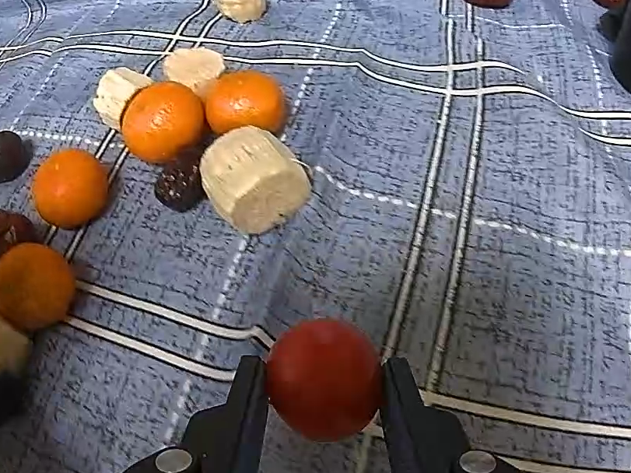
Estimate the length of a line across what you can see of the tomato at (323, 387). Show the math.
Actual size ≈ 3.0 cm
Edges: (323, 319), (323, 441)
Size in pixels = 441 − 319 = 122 px
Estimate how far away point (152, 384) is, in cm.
14.8
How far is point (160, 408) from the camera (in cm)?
14.3
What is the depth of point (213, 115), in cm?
18.8
